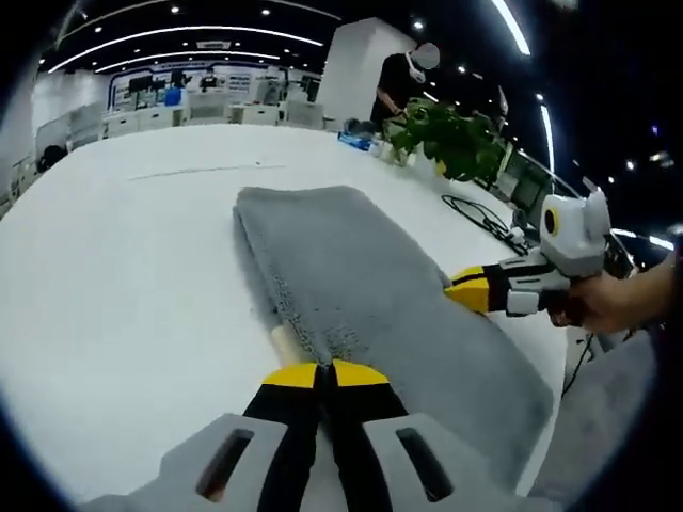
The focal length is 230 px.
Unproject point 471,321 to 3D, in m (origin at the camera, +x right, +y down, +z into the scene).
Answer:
(0.121, 0.055, 0.168)

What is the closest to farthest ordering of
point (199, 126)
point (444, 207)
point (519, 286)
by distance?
point (519, 286) < point (444, 207) < point (199, 126)

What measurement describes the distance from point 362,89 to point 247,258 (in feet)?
10.689

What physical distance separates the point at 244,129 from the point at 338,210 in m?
0.675

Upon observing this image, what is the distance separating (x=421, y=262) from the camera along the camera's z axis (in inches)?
8.15

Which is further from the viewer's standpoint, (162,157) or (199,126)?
(199,126)

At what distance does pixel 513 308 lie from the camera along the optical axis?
151 mm

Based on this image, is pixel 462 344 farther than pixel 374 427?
Yes

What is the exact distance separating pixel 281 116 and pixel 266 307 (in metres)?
2.739

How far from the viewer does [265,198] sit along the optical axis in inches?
8.39

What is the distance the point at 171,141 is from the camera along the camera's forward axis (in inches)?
16.92

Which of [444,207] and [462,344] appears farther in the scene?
[444,207]

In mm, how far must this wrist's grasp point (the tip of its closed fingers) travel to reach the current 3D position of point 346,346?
10

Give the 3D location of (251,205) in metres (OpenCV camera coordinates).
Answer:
(-0.080, -0.052, 0.203)

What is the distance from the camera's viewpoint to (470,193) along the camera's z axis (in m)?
0.846

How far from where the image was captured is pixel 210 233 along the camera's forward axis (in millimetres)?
195

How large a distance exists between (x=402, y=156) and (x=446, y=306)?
647 mm

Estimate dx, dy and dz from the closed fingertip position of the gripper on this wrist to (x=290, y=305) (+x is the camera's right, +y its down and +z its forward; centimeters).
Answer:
(-2.5, -2.2, 1.5)

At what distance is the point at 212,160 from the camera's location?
354 mm

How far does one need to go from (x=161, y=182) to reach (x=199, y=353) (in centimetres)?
28.0

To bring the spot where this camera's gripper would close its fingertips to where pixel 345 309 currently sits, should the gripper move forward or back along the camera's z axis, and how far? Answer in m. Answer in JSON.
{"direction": "forward", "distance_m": 0.020}

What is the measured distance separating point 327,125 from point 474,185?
220.9 cm

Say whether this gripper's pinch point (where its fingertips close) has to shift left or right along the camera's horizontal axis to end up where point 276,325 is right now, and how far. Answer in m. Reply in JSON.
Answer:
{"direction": "left", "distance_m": 0.035}

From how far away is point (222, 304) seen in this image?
0.461 feet

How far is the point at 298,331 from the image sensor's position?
127 mm

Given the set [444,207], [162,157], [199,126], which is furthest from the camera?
[199,126]

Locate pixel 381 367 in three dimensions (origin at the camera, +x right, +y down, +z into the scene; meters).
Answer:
(0.028, 0.063, 0.119)
